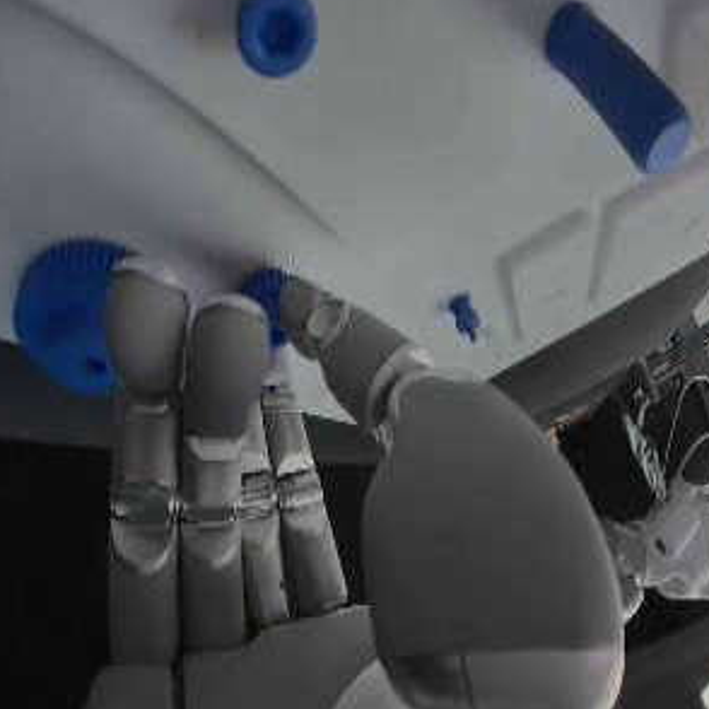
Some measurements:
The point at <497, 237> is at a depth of 5.6 inches.
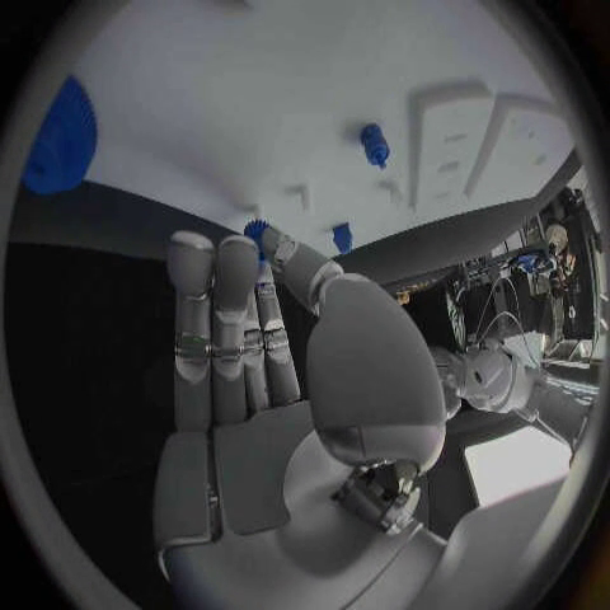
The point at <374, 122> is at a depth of 2.7 inches.
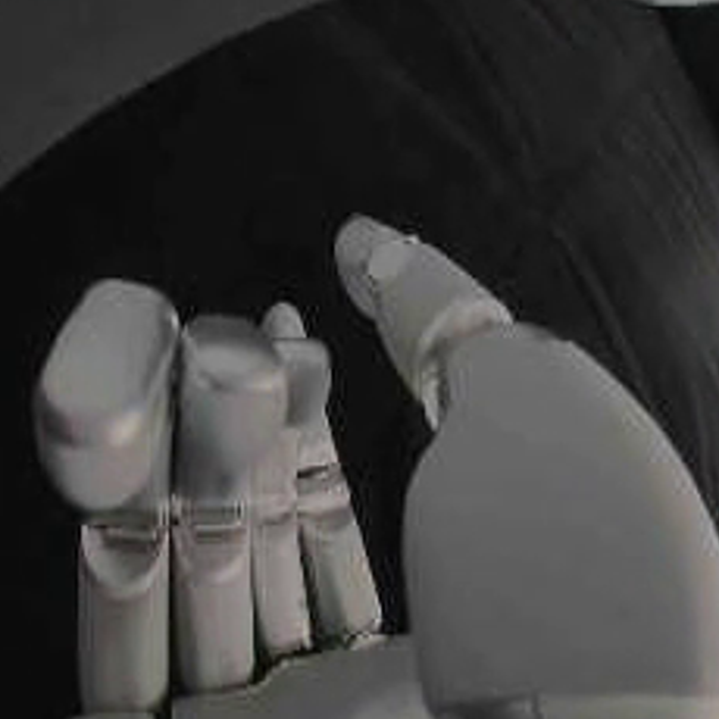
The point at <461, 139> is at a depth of 32.1 inches.
